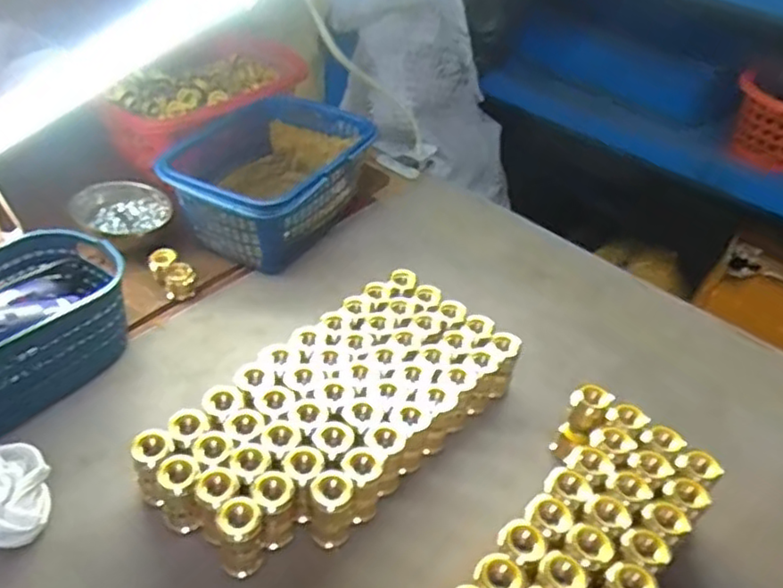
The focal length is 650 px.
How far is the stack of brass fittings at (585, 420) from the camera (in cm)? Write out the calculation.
Edge pixels: (600, 386), (558, 460)
True size ≈ 7.7 cm
Apparent size = √((600 - 558)² + (460 - 386)²) = 85 px
Distance = focal length × true size / apparent size = 650 × 7.7 / 85 = 58.9 cm
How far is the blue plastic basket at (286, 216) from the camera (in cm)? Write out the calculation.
Edge pixels: (190, 230), (368, 120)
True size ≈ 26.0 cm
Apparent size = √((368 - 190)² + (230 - 120)²) = 209 px
Distance = focal length × true size / apparent size = 650 × 26.0 / 209 = 80.9 cm
